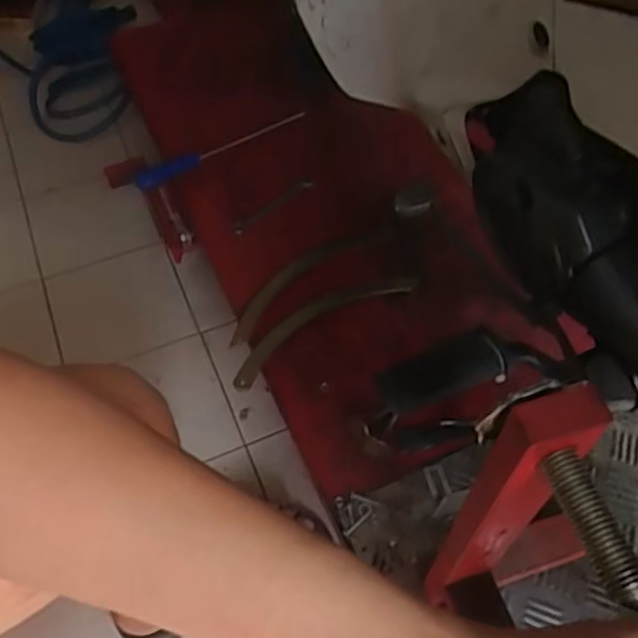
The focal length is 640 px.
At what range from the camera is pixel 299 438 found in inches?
26.92

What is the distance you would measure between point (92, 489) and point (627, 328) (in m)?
0.35

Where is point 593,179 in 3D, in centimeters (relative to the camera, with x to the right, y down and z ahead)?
(17.6, -8.9, 40.8)

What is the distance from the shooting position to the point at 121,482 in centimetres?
24.1

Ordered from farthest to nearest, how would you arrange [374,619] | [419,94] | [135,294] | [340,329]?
[135,294] > [340,329] > [419,94] > [374,619]

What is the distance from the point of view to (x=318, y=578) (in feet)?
0.76

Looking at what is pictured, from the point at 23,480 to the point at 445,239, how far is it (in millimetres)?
638

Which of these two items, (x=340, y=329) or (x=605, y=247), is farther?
(x=340, y=329)

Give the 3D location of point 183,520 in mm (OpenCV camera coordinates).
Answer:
(-50, 75, 238)

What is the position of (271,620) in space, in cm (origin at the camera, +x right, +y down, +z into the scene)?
(-1.7, 10.9, 23.1)

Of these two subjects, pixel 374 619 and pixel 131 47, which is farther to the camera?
pixel 131 47

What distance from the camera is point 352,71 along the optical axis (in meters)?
0.60

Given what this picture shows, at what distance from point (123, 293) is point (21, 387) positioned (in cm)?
74.4

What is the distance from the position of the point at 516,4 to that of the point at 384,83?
22.6 cm

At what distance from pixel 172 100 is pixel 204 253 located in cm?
35.0

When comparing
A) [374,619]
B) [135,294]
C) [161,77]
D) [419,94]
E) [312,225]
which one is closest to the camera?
[374,619]

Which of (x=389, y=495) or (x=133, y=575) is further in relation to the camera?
(x=389, y=495)

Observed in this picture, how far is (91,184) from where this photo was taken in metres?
1.06

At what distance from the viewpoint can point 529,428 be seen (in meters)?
0.27

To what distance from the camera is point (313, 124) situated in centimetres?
86.7

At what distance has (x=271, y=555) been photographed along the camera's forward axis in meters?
0.23

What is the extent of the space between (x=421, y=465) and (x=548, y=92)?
0.39 meters

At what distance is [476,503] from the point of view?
351 millimetres
